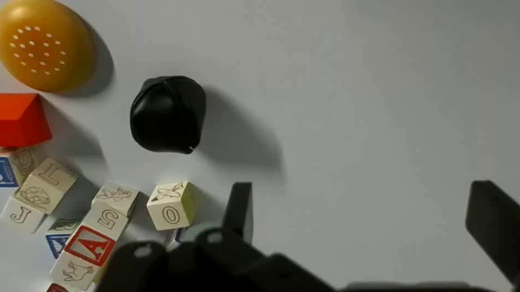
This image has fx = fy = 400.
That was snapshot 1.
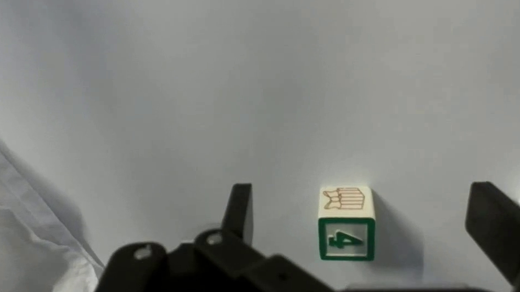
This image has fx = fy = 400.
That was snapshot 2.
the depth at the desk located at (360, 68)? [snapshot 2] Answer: 7.8 inches
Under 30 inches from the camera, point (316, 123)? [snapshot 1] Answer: yes
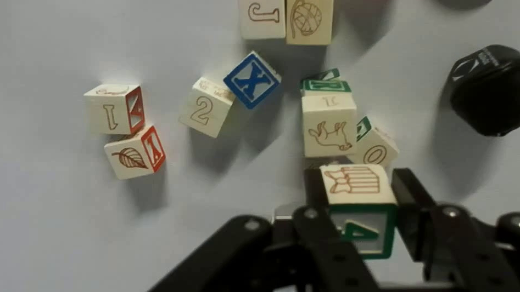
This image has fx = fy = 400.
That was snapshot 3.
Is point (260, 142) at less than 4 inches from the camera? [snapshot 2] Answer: no
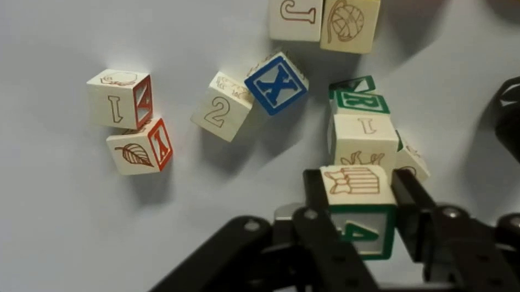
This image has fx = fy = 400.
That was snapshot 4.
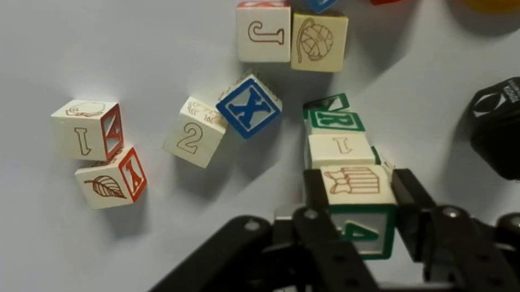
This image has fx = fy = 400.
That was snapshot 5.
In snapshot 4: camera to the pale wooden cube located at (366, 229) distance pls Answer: 6.2 inches
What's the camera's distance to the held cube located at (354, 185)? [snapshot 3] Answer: 6.4 inches
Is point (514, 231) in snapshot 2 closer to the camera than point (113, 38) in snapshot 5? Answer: yes
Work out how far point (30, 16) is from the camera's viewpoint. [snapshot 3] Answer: 12.1 inches
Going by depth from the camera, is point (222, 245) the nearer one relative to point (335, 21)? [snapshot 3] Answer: yes
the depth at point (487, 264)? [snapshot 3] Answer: 3.6 inches
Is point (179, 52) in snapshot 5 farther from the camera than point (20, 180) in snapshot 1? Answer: no
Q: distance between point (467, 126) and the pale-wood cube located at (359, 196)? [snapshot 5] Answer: 5.5 inches
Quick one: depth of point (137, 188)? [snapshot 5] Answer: 11.2 inches
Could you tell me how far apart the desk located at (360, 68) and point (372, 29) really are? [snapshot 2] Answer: 0.8 inches
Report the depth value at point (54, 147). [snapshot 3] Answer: 13.7 inches
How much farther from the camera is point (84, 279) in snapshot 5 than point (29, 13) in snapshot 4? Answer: 2.8 inches
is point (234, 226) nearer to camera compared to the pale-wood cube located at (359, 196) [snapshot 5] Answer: yes
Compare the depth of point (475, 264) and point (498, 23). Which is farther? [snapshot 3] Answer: point (498, 23)
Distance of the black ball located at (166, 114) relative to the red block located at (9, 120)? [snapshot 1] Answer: 4.8 inches
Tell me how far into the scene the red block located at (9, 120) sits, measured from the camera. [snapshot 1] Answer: 12.3 inches
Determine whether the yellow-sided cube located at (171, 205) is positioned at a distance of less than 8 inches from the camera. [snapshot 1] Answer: no
